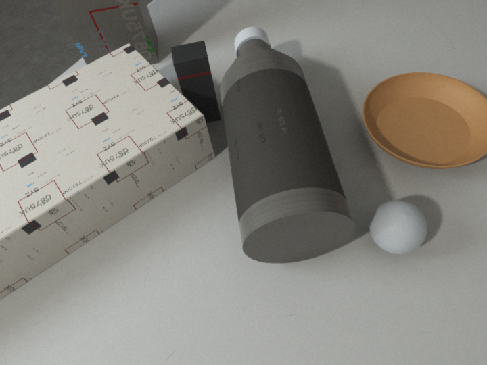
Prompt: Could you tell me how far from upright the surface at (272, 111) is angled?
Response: about 88°

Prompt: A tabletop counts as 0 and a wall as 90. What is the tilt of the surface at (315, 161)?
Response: about 30°

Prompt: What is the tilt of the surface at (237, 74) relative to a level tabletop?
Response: about 33°

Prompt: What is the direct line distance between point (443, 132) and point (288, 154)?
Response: about 150 mm

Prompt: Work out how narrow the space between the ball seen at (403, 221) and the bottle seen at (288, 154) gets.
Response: about 17 mm

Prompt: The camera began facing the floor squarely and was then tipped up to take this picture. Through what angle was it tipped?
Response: about 34°

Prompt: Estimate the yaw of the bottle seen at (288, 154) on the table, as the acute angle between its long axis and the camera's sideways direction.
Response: about 82°

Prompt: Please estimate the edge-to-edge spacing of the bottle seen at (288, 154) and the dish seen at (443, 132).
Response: about 38 mm

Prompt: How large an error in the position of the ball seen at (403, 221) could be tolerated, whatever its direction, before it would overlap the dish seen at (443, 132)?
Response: about 34 mm

